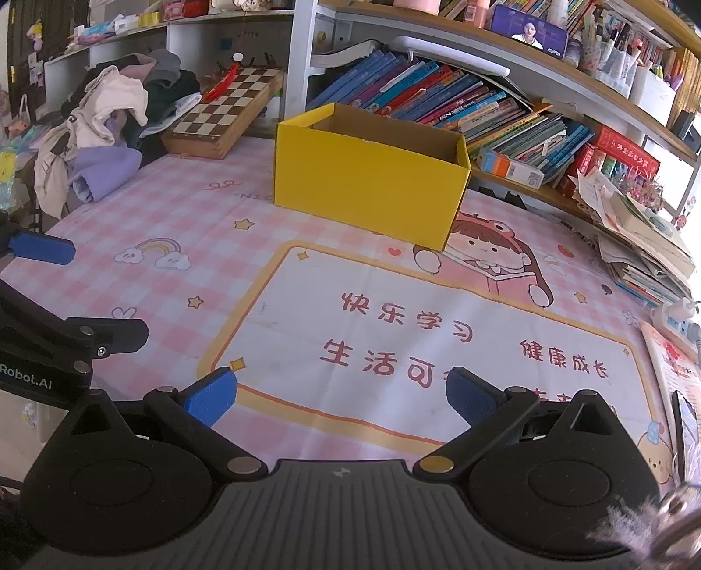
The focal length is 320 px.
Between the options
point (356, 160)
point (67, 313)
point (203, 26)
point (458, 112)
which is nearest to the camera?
point (67, 313)

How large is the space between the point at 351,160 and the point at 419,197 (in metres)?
0.092

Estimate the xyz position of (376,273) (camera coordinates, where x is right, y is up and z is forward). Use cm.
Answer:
(4.2, 2.0, 36.0)

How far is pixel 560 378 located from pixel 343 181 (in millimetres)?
339

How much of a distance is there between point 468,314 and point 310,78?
607 mm

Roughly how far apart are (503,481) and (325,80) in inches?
31.41

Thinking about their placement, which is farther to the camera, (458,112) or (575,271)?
(458,112)

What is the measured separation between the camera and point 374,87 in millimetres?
613

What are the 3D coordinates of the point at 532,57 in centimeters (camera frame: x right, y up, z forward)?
(39.0, 47.0, 44.3)

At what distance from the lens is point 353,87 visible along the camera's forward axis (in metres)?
0.625

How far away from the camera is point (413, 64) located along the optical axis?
557 mm

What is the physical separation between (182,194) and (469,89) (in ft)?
1.942

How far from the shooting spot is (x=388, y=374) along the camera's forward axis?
0.264 m

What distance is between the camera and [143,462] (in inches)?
1.85

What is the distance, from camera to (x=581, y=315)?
361mm

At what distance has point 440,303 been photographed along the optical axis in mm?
339

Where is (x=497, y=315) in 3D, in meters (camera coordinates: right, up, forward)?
(0.178, -0.026, 0.337)

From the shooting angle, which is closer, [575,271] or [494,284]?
[494,284]

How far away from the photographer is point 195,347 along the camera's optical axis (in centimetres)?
25.7

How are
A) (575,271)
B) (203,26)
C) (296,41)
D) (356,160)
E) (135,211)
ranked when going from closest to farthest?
(356,160)
(135,211)
(575,271)
(296,41)
(203,26)

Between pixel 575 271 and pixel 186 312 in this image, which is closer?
pixel 186 312

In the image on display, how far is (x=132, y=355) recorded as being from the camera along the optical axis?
0.238m

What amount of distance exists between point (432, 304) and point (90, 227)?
465 millimetres
